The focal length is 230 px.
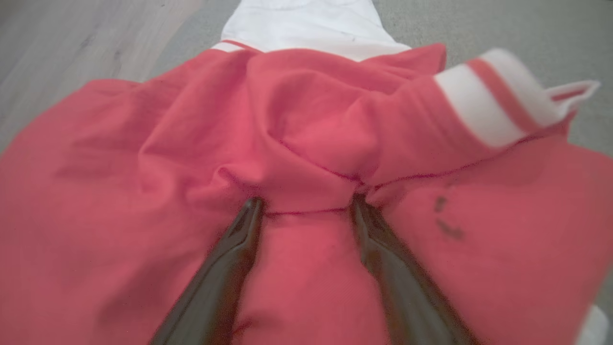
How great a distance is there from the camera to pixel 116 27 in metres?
0.765

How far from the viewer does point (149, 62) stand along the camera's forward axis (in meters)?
0.695

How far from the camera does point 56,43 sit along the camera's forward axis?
768 mm

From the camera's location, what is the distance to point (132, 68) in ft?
2.259

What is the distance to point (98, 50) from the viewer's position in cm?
73.4

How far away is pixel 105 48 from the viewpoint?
73.3cm

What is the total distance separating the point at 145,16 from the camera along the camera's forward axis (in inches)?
30.33
